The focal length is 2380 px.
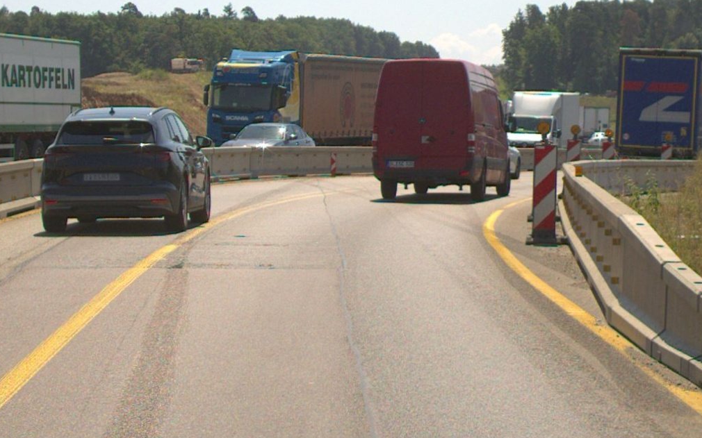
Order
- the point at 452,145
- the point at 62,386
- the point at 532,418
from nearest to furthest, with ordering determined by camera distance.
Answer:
the point at 532,418 → the point at 62,386 → the point at 452,145

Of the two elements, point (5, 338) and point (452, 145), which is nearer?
point (5, 338)

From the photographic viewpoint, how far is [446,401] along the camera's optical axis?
493 inches

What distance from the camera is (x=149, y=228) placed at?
3017 centimetres

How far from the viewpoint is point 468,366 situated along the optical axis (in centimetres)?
1443

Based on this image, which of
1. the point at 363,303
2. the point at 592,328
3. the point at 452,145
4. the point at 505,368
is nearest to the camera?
the point at 505,368

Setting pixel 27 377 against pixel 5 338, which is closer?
pixel 27 377

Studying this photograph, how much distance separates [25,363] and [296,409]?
2729 mm

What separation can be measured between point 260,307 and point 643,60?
184 ft

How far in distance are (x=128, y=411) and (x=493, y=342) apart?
4485 mm

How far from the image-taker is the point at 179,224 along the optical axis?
29.6 meters

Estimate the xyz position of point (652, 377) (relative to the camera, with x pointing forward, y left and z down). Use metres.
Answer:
(14.02, -1.77, 0.92)

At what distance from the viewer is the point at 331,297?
765 inches

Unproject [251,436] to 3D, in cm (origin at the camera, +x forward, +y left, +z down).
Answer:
(1112, 46, 101)

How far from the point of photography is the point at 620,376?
45.9 feet

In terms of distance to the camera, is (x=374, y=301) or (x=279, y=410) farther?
(x=374, y=301)

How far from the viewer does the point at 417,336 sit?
53.3 feet

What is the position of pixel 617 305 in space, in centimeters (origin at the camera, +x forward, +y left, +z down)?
(1928, -215, 69)

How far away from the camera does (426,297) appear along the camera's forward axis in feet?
64.6

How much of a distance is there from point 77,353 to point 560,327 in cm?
399

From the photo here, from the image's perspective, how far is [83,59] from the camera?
61565mm

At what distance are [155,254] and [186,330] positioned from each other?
8.96 m

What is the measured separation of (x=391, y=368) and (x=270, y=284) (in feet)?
21.9
